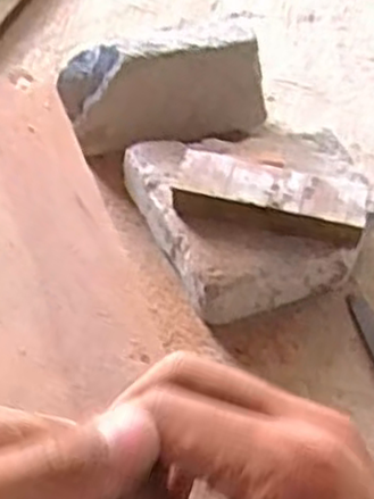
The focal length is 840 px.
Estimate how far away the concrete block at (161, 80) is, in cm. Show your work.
Opposite edges: (61, 101), (261, 72)
True size ≈ 21.2 cm
Size in the image = √((261 − 61)² + (101 − 72)²) = 202 px
Depth = focal length × true size / size in the image = 840 × 21.2 / 202 = 88.2 cm
